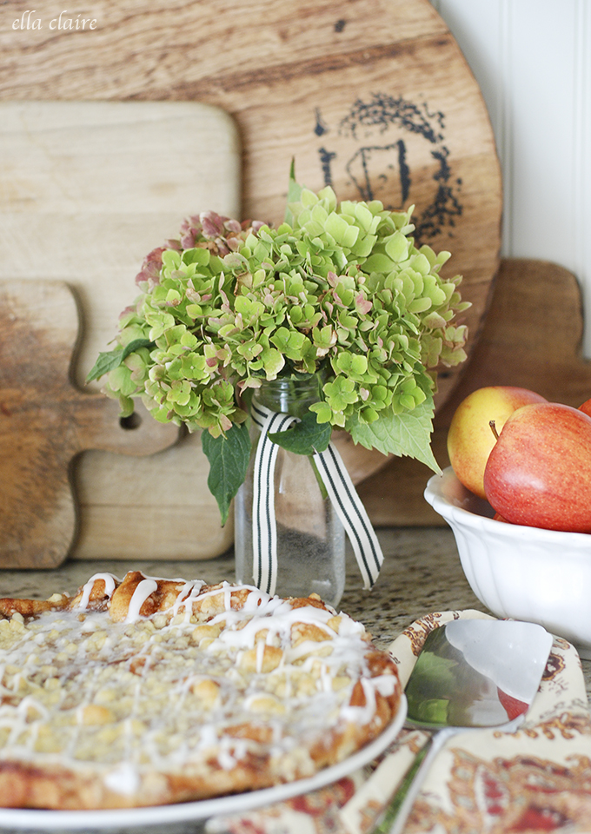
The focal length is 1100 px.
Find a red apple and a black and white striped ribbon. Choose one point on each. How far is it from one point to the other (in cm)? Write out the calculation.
Red apple: at (479, 430), depth ≈ 72.0 cm
Black and white striped ribbon: at (333, 488), depth ≈ 70.7 cm
Gap in the image plane ≈ 10.3 cm
Depth gap = 72.0 - 70.7 = 1.3 cm
Straight-line distance = sqrt(gap in the image plane^2 + depth gap^2) = sqrt(10.3^2 + 1.3^2) = 10.4 cm
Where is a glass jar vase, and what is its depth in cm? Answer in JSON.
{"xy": [294, 508], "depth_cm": 72.3}
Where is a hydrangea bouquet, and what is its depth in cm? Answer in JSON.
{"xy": [291, 330], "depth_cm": 63.8}
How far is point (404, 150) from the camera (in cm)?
83.5
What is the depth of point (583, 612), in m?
0.642
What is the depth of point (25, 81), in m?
0.834
